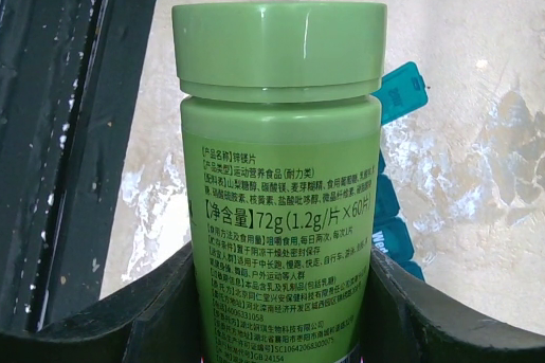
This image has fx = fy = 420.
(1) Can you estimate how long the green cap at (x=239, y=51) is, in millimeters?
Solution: 46mm
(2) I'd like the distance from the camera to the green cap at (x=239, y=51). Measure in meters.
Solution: 0.079m
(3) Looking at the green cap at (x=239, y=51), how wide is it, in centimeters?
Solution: 1.8cm
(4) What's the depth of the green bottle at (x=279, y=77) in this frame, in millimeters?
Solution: 80mm
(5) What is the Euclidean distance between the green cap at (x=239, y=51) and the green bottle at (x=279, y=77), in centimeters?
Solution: 0.9cm
